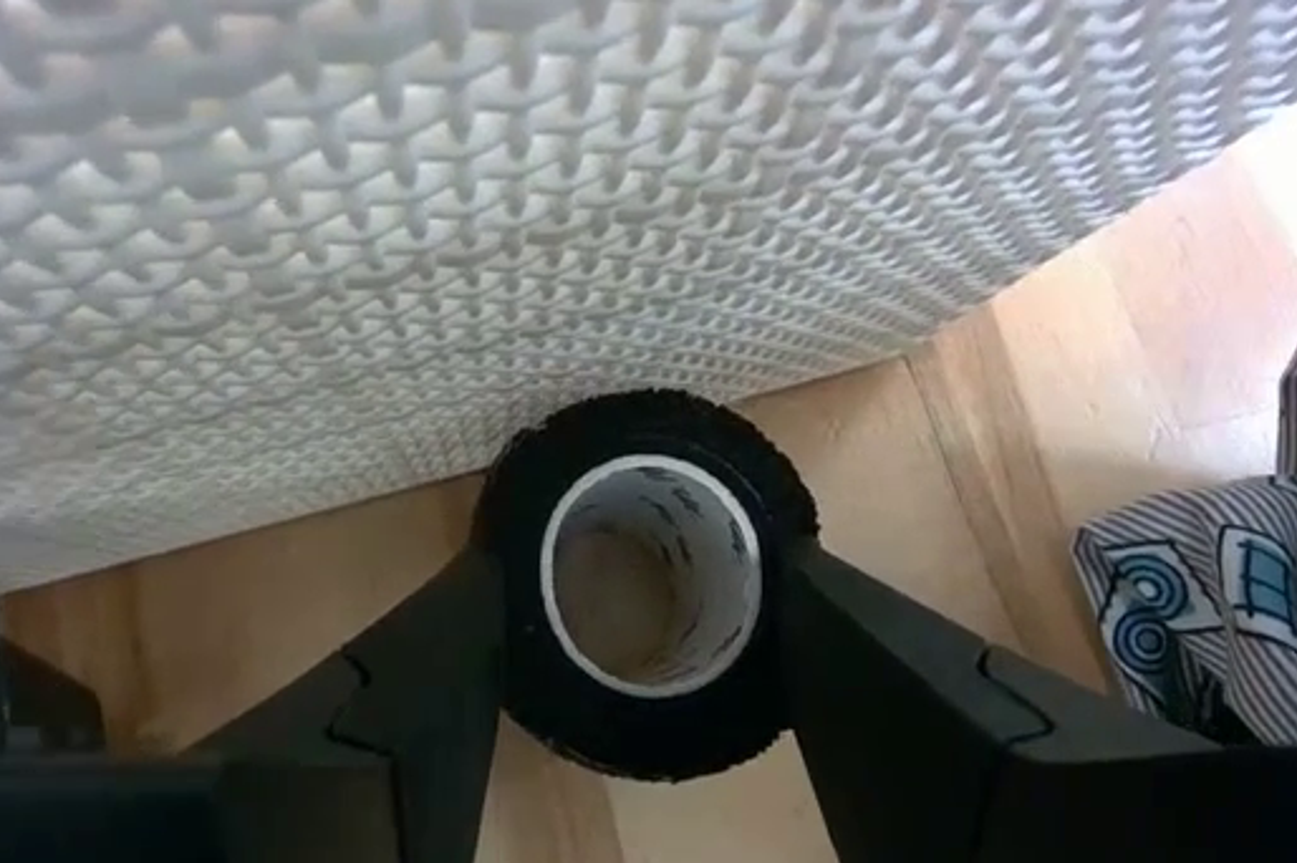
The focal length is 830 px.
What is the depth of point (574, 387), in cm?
12.2
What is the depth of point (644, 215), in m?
0.070
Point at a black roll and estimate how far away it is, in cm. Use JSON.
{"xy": [649, 437], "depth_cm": 11.2}
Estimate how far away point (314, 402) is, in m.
0.094
